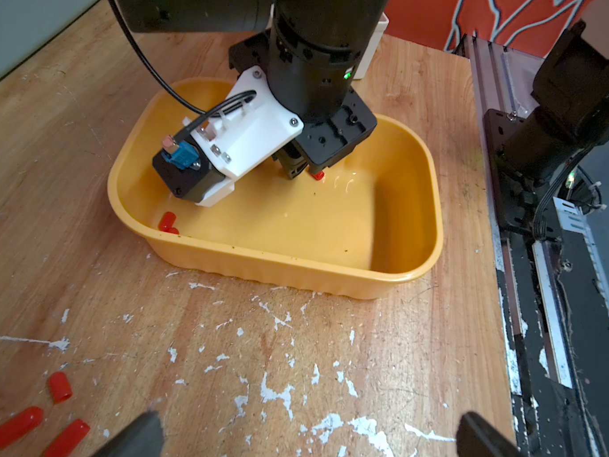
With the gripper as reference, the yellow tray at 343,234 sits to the right.
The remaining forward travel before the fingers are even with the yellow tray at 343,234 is 0.207 m.
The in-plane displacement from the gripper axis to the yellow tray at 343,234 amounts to 0.038 m to the right and 0.026 m down.
